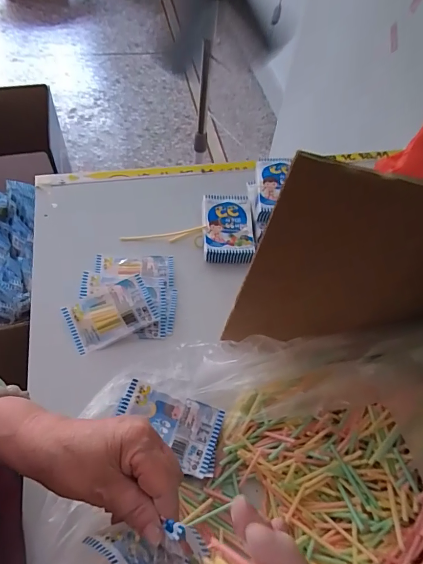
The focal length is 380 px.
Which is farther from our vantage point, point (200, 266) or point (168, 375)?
point (200, 266)

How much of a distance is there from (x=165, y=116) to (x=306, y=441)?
1.797m

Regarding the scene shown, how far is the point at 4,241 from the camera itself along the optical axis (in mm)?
631

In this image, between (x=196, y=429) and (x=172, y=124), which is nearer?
(x=196, y=429)

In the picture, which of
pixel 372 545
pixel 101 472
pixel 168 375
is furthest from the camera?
pixel 168 375

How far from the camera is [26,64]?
2.081 m

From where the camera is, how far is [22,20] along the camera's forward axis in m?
2.270

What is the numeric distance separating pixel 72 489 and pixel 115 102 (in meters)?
1.988

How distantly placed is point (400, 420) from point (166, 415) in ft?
0.734

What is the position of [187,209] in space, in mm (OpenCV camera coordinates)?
(-39, -112, 601)

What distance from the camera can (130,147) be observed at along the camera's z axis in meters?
1.742

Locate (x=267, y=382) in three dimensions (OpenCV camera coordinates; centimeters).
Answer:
(5.6, 10.2, 37.4)

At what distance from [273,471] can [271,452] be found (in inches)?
0.73

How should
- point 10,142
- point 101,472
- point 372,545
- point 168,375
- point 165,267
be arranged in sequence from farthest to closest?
point 10,142
point 165,267
point 168,375
point 372,545
point 101,472

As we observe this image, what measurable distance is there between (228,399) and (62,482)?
0.201 metres

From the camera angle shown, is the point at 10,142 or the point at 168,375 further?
the point at 10,142

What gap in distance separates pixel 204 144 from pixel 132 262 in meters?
0.777

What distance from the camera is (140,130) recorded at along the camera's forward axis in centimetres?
184.4

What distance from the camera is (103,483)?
24.3 centimetres

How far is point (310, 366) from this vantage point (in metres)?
0.361

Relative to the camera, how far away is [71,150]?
1.759m

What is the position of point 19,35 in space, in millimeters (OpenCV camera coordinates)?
(-1139, -1450, 2315)

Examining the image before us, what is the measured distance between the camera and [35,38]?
2353 mm
